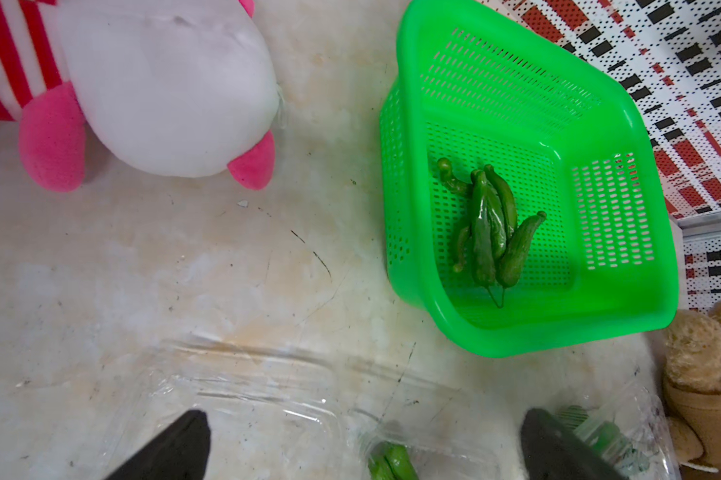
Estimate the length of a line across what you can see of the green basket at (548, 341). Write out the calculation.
Actual size ≈ 26.9 cm
Edges: (483, 5), (548, 349)
Apparent size = √((548 − 483)² + (349 − 5)²) = 350 px
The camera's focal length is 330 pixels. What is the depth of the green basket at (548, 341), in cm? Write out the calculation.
Depth = focal length × actual size / apparent size = 330 × 26.9 / 350 = 25.4 cm
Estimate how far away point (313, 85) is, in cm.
29.8
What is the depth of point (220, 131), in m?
0.19
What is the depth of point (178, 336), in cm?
21.5
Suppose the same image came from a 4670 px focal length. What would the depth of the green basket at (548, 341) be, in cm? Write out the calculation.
Depth = focal length × actual size / apparent size = 4670 × 26.9 / 350 = 358.9 cm
